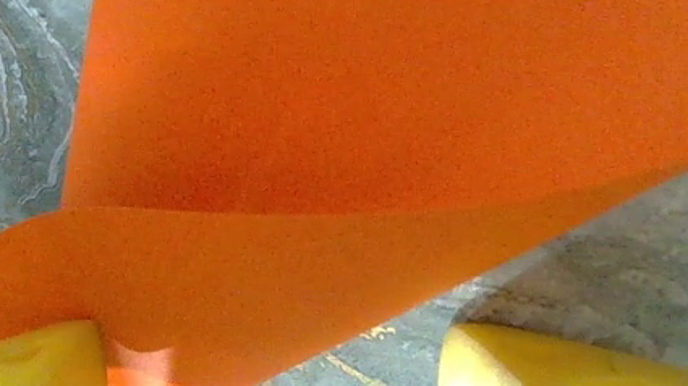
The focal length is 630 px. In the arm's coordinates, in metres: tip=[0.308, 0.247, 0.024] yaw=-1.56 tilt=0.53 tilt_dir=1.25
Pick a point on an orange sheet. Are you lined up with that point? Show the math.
Orange sheet: pixel (403, 93)
Going straight down, the gripper lands at: (285, 344)
Offset right in the picture ≈ 0.014 m
Offset up in the picture ≈ 0.039 m
Picture right, in the arm's axes = (cos(yaw), sin(yaw)) = (cos(-1.56), sin(-1.56)) = (0.011, -1.000)
Picture up, in the arm's axes = (-sin(yaw), cos(yaw)) = (1.000, 0.011)
Move = offset right · picture right + offset up · picture up = 0.014 · (0.011, -1.000) + 0.039 · (1.000, 0.011) = (0.039, -0.014) m
Target = tip + move = (0.308, 0.247) + (0.039, -0.014) = (0.347, 0.233) m
Length of the move = √(0.039² + (-0.014)²) = 0.041 m
Lined up (within 0.02 m)? 0.041 ≥ 0.02, so no
